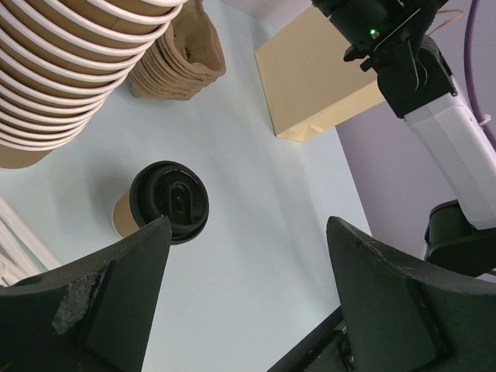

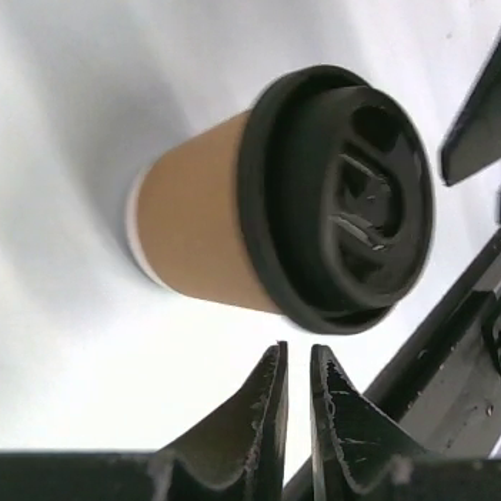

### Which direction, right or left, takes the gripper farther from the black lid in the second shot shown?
left

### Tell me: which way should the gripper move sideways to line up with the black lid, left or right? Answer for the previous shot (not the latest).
left

